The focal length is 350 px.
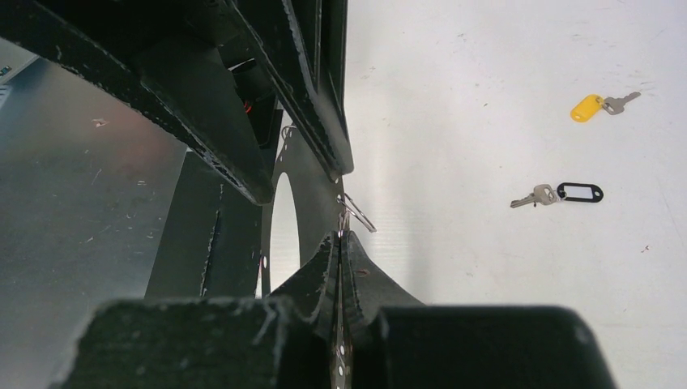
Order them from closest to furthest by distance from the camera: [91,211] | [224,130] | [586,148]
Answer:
1. [224,130]
2. [586,148]
3. [91,211]

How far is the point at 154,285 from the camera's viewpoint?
39.4 cm

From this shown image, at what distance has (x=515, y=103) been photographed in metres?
0.455

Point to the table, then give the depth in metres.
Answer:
(486, 259), 0.372 metres

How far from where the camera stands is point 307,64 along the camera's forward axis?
122mm

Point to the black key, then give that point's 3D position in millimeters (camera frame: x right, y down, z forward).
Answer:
(545,195), at (229, -2, 396)

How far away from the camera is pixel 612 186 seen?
0.394 meters

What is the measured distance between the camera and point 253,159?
148mm

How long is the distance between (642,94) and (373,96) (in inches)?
13.53

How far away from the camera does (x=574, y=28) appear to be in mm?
503

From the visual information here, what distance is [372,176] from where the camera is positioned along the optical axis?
0.428m

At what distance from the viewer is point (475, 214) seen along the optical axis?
395 mm

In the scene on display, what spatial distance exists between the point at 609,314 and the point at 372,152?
0.987ft

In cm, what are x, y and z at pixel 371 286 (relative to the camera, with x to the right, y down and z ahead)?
(0.7, 2.2, 8.7)

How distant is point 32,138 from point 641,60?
86.7 cm

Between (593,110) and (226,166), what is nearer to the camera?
(226,166)

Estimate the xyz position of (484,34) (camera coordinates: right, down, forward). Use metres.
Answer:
(0.208, -0.241, 0.514)

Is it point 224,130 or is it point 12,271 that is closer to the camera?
point 224,130

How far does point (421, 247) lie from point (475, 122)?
0.184 m

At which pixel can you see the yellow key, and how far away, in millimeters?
[586,108], 439 millimeters
